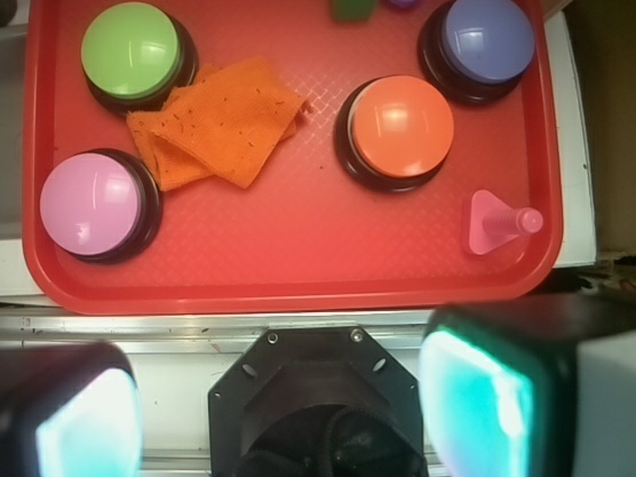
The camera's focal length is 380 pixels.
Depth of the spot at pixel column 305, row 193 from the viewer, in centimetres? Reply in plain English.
From the lens, the spot at pixel column 305, row 193 is about 28.6 centimetres away.
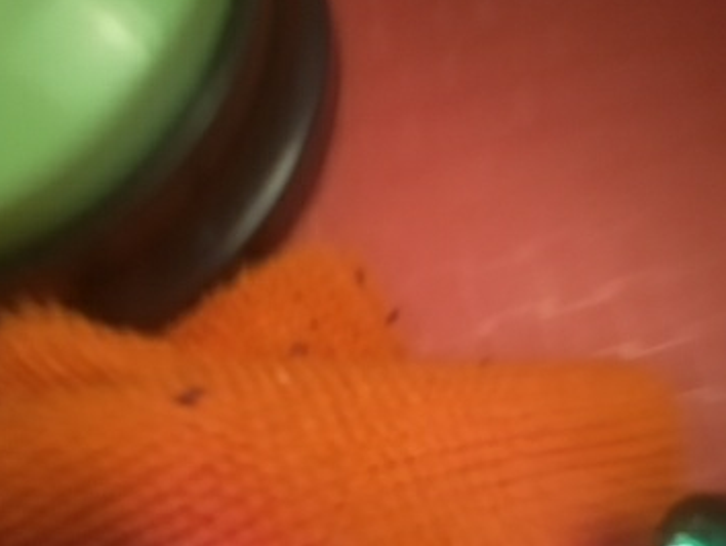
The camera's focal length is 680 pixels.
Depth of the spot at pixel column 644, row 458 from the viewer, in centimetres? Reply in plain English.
From the lens, the spot at pixel column 644, row 458 is about 7.7 centimetres away.
